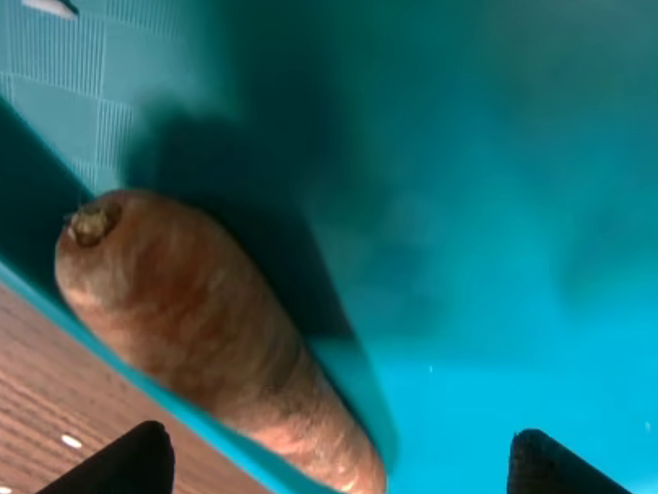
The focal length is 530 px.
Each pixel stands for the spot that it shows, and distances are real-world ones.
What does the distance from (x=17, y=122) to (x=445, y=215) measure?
0.075m

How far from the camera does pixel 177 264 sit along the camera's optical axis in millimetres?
78

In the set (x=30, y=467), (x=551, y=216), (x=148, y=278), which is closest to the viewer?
(x=148, y=278)

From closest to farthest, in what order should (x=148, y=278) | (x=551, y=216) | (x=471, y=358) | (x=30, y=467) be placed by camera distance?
(x=148, y=278) → (x=551, y=216) → (x=471, y=358) → (x=30, y=467)

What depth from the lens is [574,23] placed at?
78 millimetres

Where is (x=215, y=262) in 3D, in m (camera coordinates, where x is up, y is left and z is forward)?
(-0.002, 0.018, 0.083)

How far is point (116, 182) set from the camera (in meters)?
0.093

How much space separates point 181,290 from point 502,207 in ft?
0.199

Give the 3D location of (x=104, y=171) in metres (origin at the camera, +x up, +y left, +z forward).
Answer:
(0.013, 0.038, 0.092)

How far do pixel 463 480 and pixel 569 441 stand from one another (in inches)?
1.43

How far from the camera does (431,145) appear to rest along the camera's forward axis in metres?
0.091

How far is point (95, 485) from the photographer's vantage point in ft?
0.224

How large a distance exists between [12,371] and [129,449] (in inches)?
2.65

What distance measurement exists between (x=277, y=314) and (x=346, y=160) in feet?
0.104

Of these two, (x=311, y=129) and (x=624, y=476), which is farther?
(x=624, y=476)

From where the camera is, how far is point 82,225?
0.075 metres

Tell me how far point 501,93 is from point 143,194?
5.9cm

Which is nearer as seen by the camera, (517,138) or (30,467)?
(517,138)

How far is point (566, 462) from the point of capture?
75mm

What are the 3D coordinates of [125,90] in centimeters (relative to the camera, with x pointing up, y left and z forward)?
(2.4, 3.1, 8.3)

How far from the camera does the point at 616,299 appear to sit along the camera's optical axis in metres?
0.118

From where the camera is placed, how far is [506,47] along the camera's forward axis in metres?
0.081
